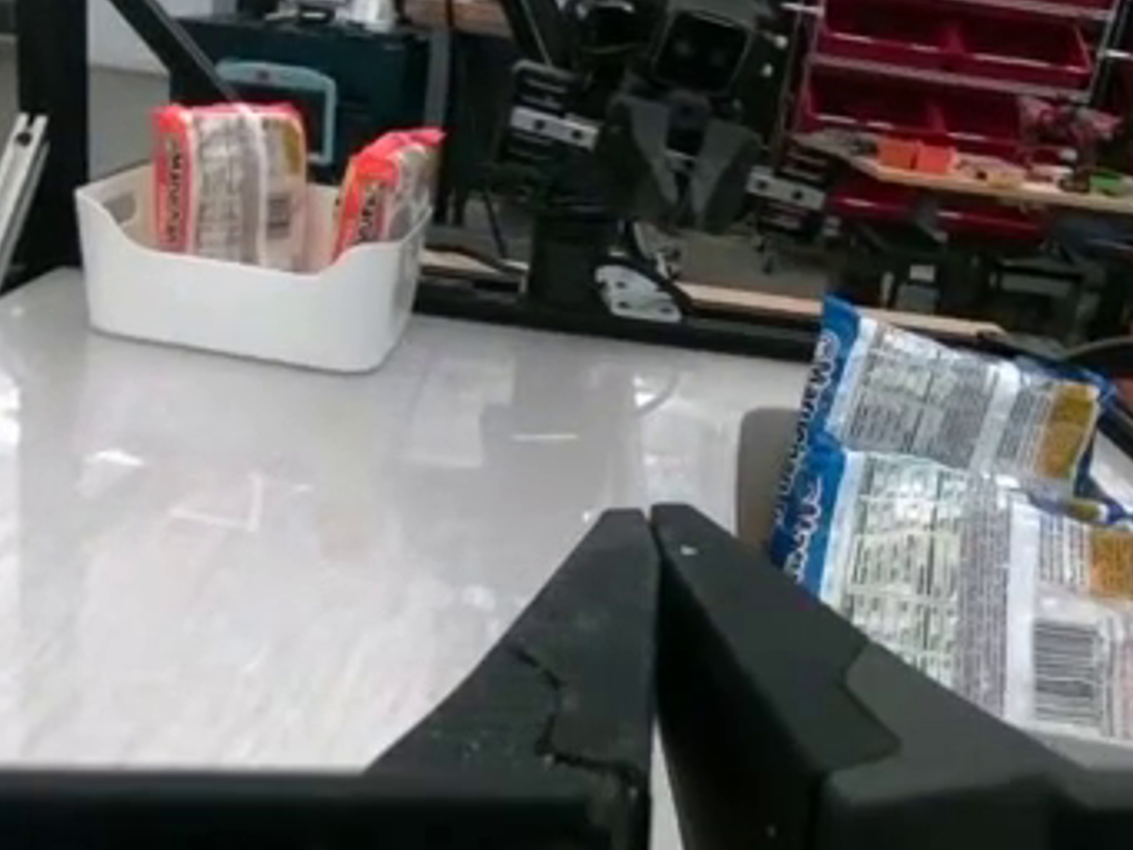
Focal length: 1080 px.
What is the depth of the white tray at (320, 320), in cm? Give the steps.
Real size ≈ 18.9 cm
Edge pixels: (81, 241), (411, 304)
Size in pixels = √((411 − 81)² + (304 − 241)²) = 336 px
Distance from the camera = focal length × real size ÷ size in pixels = 1080 × 18.9 ÷ 336 = 60.8 cm
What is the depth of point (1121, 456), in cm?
65.8
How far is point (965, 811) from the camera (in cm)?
4.3
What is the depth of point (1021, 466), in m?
0.39
